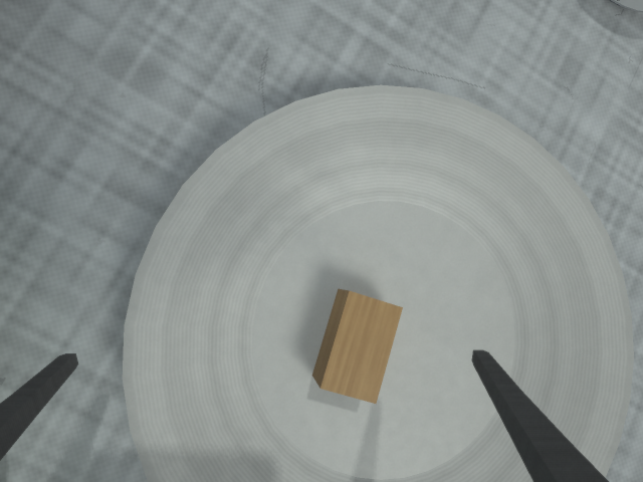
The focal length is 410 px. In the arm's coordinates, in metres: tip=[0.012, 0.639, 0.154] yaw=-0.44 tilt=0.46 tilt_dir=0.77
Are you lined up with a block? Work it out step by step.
Block: at (357, 345)
Where the gripper would land: (265, 328)
Error right in the image ≈ 0.032 m
Error up in the image ≈ -0.005 m
Image right, in the arm's axes = (cos(yaw), sin(yaw)) = (cos(-0.44), sin(-0.44)) = (0.905, -0.426)
Image up, in the arm's axes = (-sin(yaw), cos(yaw)) = (0.426, 0.905)
Move = error right * image right + error up * image up = 0.032 * (0.905, -0.426) + (-0.005) * (0.426, 0.905) = (0.027, -0.018) m
New position = tip + move = (0.012, 0.639) + (0.027, -0.018) = (0.039, 0.621) m
Distance to move = sqrt(0.027^2 + (-0.018)^2) = 0.032 m
Lined up (within 0.02 m)? 0.032 >= 0.02, so no
